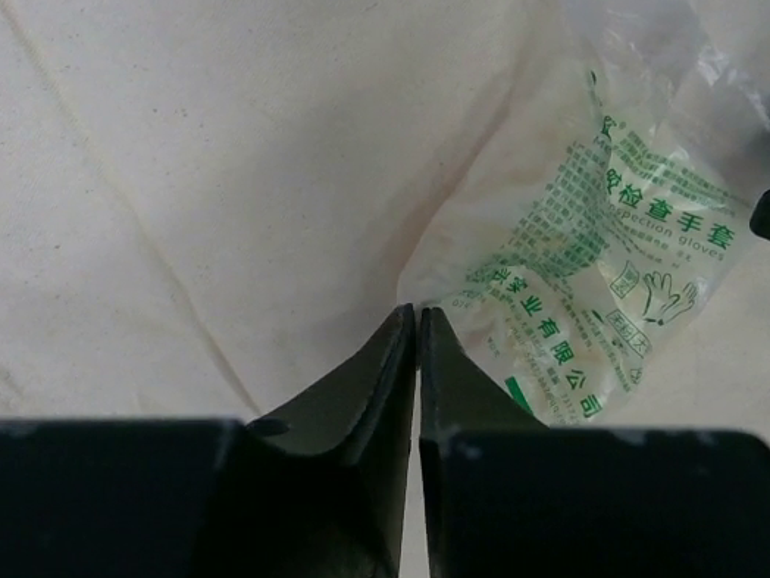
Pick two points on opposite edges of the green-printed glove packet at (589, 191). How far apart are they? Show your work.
Actual size: about 8.1 cm
Endpoints: (498, 122), (714, 287)
Apparent size = sqrt((714 - 498)^2 + (287 - 122)^2) = 272 px
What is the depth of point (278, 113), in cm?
15.0
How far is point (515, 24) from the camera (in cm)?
15.0
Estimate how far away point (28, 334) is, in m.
0.161
